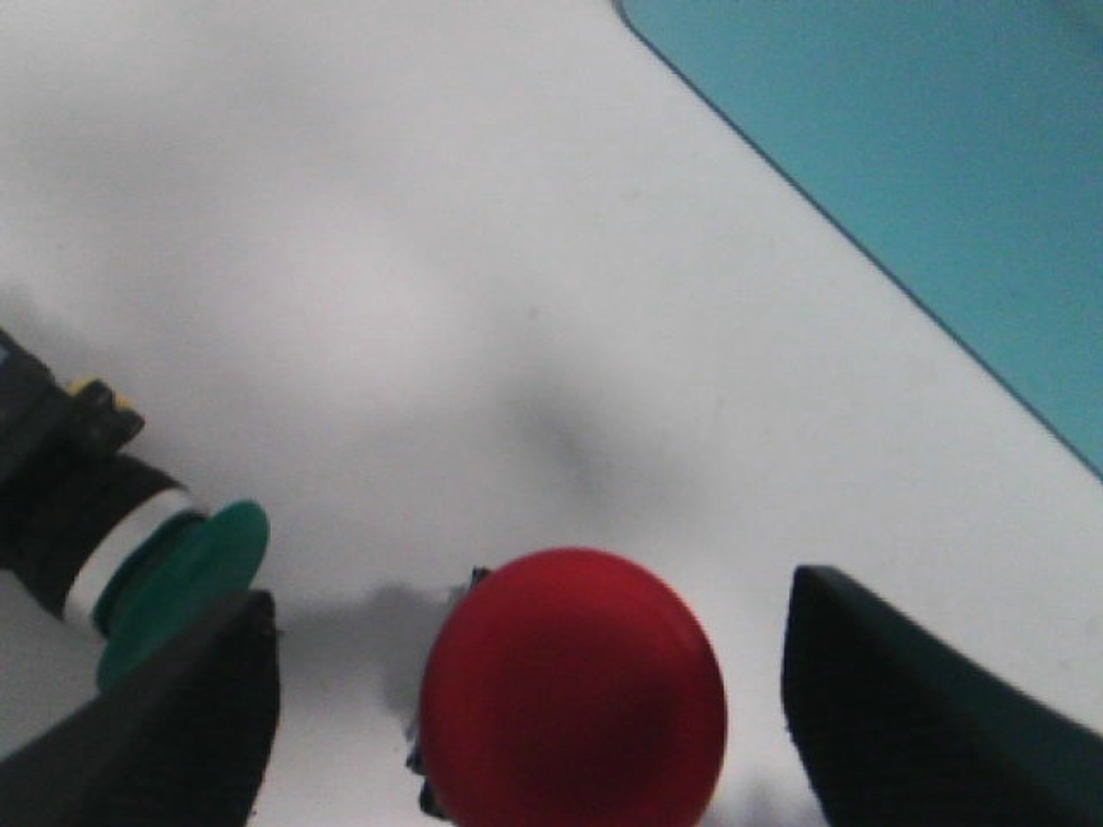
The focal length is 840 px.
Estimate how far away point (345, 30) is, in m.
0.21
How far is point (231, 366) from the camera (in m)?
0.18
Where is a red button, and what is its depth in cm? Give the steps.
Pixel: (576, 714)
Endpoints: (423, 688), (722, 688)
Size in pixels = 722 - 423 = 299 px
Physical size ≈ 4.1 cm
Depth = focal length · physical size / size in pixels = 840 · 4.1 / 299 = 11.5 cm
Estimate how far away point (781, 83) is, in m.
0.20
